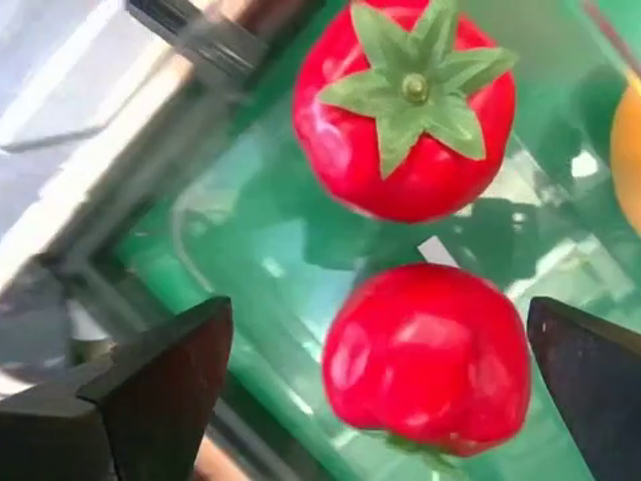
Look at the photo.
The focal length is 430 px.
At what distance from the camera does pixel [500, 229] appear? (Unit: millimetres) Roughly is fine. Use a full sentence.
The depth at pixel [500, 229] is 168 mm.

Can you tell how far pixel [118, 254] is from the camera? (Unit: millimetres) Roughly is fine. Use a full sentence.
In camera coordinates, pixel [118, 254] has a depth of 199 mm.

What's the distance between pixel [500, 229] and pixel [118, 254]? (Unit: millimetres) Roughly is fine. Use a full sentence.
A straight line from pixel [500, 229] to pixel [118, 254] would be 166 mm long.

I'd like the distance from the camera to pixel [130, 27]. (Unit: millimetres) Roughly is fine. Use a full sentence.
Pixel [130, 27] sits 177 mm from the camera.

